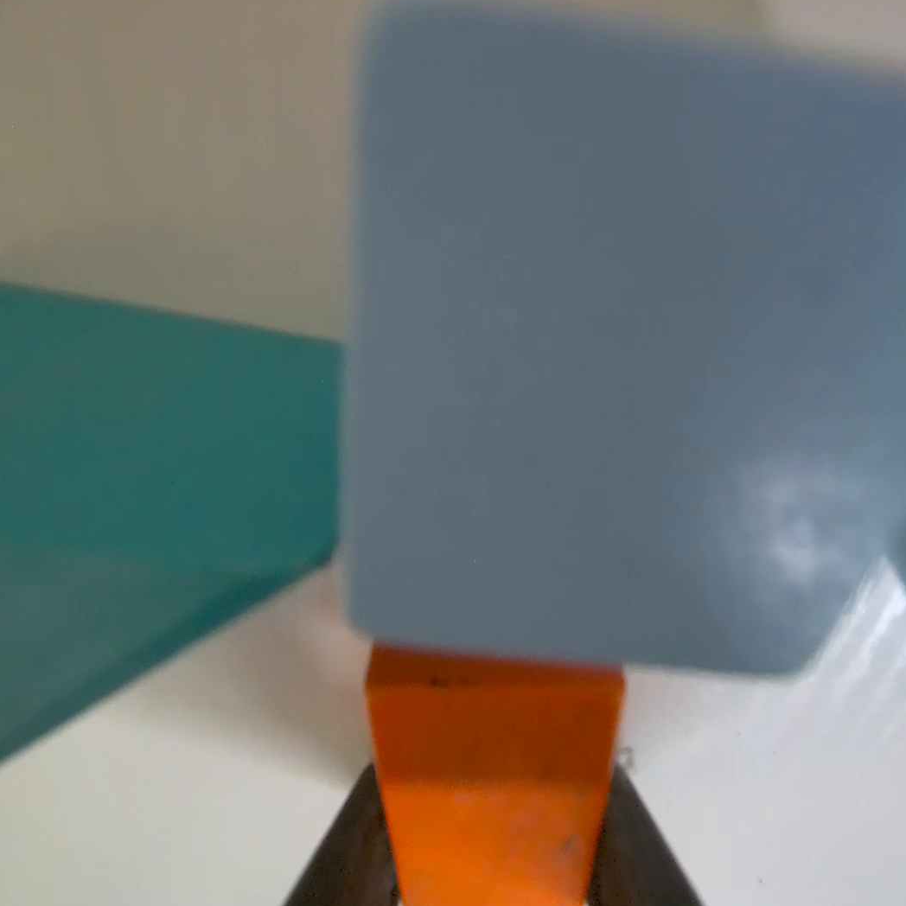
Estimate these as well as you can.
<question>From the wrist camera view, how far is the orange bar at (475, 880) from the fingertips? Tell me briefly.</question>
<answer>Approximately 0.6 in.</answer>
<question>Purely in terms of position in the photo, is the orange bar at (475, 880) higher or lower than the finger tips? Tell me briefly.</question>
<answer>In the photo, the orange bar at (475, 880) appears lower than the finger tips.</answer>
